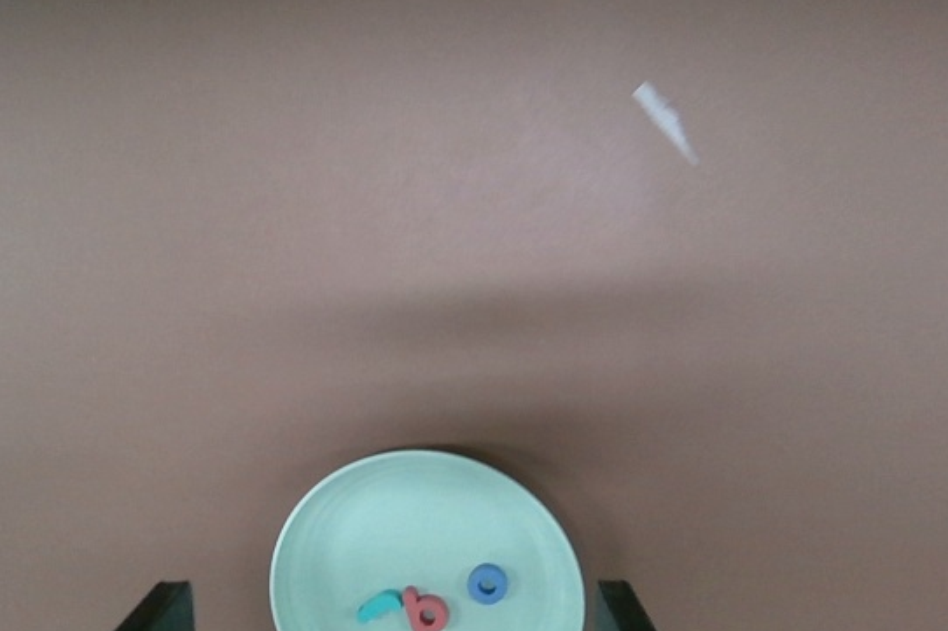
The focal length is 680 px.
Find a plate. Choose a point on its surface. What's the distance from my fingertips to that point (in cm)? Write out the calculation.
Where the fingertips would meet: pixel (396, 595), depth ≈ 16.4 cm
Plate: pixel (401, 520), depth ≈ 43.6 cm
Forward = object depth − fingertip depth = 43.6 − 16.4 = 27.2 cm
Right of the fingertips ≈ -1.4 cm
Down from the fingertips ≈ 5.4 cm
Total distance = √(forward² + right² + down²) = √(27.2² + (-1.4)² + 5.4²) = 27.8 cm
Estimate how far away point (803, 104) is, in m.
0.37
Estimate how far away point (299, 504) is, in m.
0.42
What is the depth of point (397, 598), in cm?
44.2
